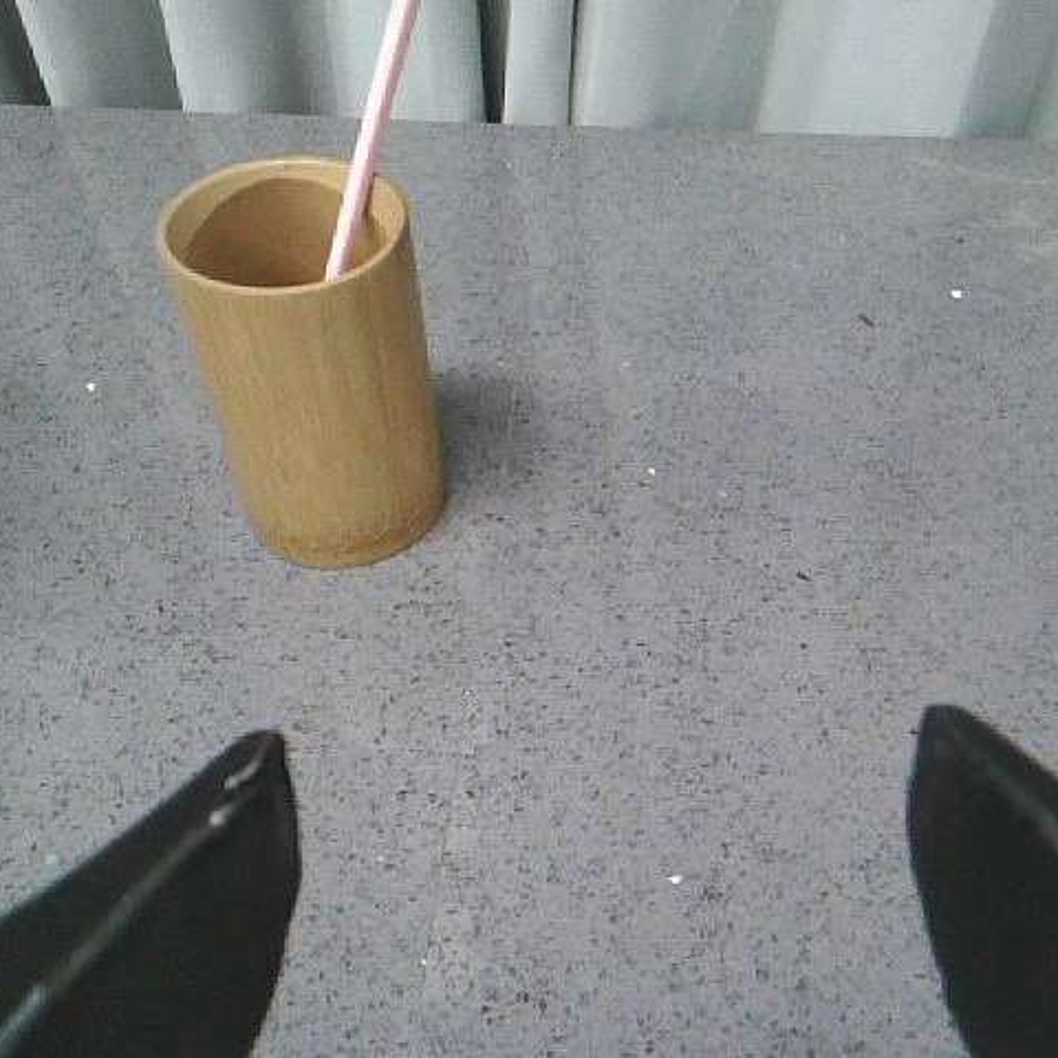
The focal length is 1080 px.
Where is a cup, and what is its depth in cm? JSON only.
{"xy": [316, 369], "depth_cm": 34.1}
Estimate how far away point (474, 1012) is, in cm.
30.5
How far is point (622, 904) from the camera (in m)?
0.327
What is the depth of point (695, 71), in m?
0.663
